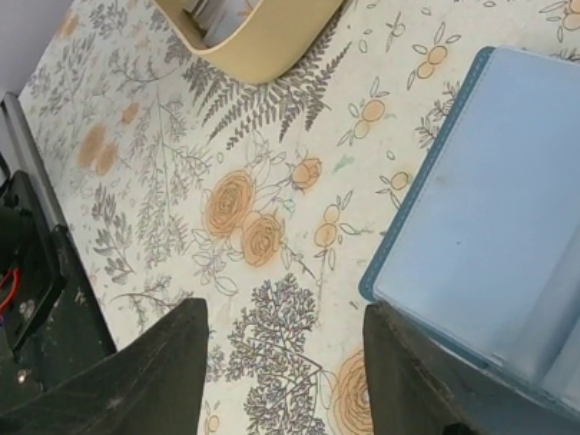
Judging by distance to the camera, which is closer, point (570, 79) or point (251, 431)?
point (570, 79)

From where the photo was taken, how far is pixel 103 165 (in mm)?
471

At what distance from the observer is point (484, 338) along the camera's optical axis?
7.52 inches

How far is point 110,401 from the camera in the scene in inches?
3.26

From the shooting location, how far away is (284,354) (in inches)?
10.55

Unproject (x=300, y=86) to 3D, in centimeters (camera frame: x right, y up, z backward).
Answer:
(0.5, 6.9, -33.0)

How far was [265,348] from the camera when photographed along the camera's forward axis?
10.93 inches

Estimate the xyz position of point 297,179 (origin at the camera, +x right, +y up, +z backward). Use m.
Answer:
(0.003, 0.018, -0.304)

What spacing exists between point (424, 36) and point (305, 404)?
0.17 meters

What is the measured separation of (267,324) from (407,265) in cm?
9.3

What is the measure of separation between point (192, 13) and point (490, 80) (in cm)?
26.4

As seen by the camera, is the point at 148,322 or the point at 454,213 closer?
the point at 454,213

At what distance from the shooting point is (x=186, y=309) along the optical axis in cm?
13.3

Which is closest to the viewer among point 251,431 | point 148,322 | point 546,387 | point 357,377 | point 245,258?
point 546,387

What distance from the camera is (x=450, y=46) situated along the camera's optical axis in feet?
0.87

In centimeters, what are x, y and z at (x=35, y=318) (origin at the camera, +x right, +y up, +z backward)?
(-18.4, -7.3, -44.4)

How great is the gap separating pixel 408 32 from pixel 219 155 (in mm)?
130

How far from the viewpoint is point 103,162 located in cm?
47.4

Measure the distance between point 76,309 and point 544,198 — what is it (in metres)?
0.33

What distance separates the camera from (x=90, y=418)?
76 mm

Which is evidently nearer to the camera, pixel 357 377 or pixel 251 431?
pixel 357 377

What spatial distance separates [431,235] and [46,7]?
651 mm

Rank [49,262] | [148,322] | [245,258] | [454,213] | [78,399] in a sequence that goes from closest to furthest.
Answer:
[78,399]
[454,213]
[245,258]
[148,322]
[49,262]
